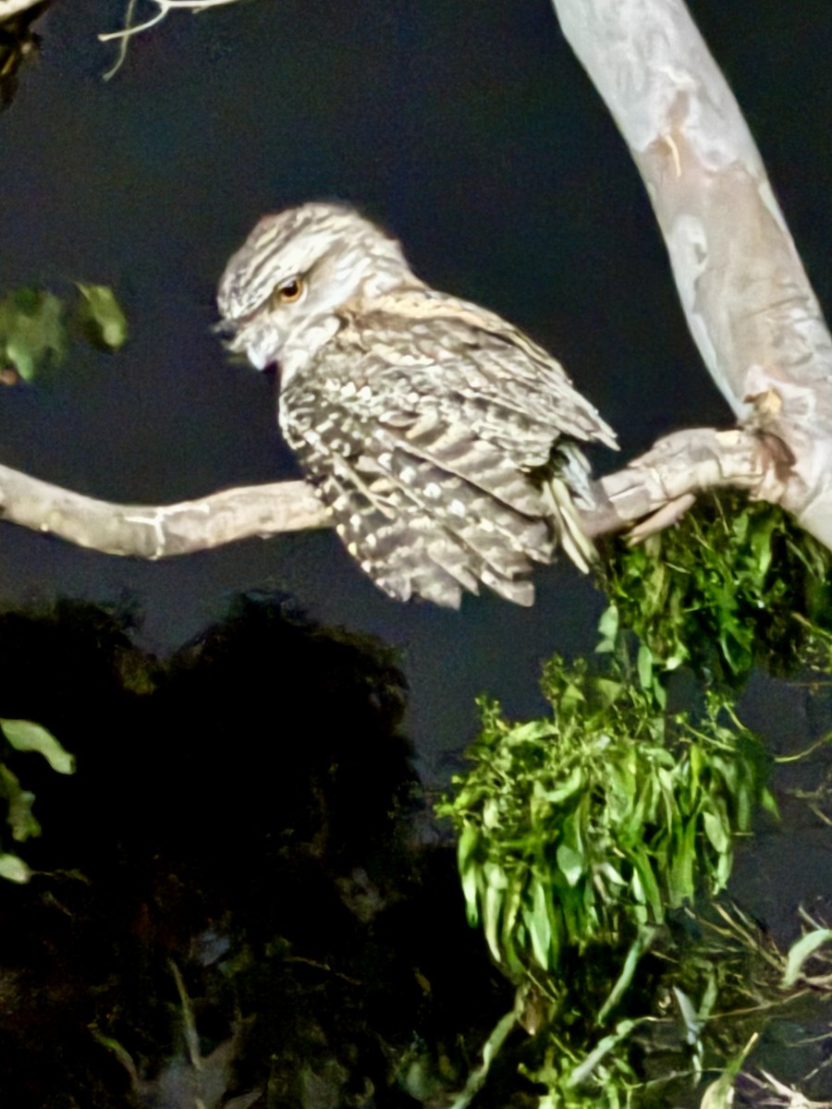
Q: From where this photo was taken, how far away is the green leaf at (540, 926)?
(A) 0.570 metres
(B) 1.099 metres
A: (B) 1.099 metres
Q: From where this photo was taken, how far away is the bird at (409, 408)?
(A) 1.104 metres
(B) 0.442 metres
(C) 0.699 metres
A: (A) 1.104 metres
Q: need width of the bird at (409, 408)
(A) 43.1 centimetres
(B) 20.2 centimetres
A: (B) 20.2 centimetres
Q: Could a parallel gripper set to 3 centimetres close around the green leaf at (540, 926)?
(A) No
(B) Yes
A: (B) Yes
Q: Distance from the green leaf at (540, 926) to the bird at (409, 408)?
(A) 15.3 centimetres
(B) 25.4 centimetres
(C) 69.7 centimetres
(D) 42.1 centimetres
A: (D) 42.1 centimetres
